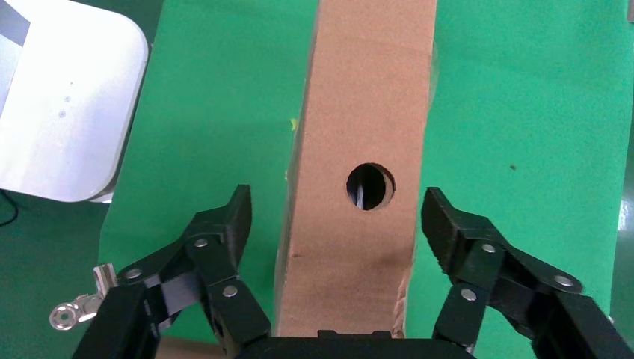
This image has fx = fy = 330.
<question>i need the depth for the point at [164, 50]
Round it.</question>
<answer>About 15 in.</answer>
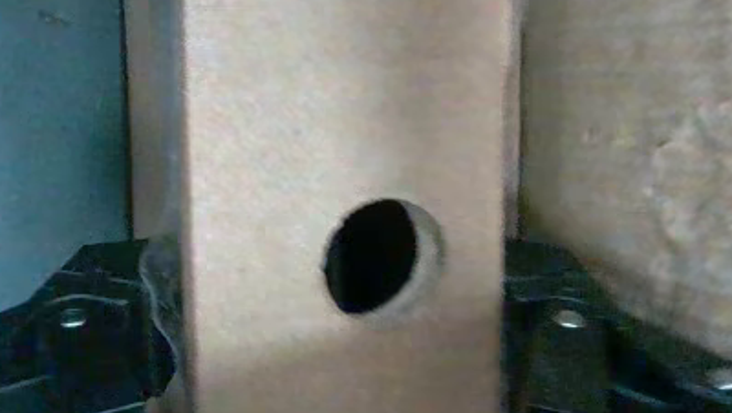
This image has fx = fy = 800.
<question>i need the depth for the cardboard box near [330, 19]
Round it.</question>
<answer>About 5 in.</answer>
